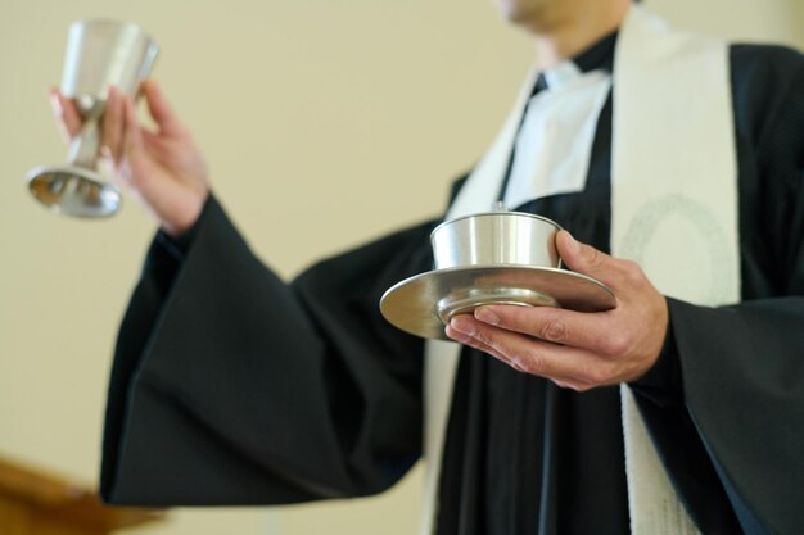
Q: Estimate the camera's range to the chalice cup. (Unit: cm) Number only.
A: 145
Q: How far does the camera sit from the metal plate? (Unit: cm) Number only.
A: 103
Q: Where along the depth axis is the point at [565, 131], counting from the camera? (Unit: cm) Number only.
A: 153
Q: Tell me how far it is between the chalice cup at pixel [90, 94] and the metal plate at pixel [483, 289]. (Unit: cm) Number only.
A: 57
Q: Tell me the distance from the camera to the point at [563, 130]. (Unit: cm) Number only.
A: 153
Q: The point at [117, 131] is how far from the camera? (Unit: cm) Number only.
A: 143
Q: how far is it the point at [565, 131] to the point at [117, 131]
(Unit: cm) Number only.
A: 44
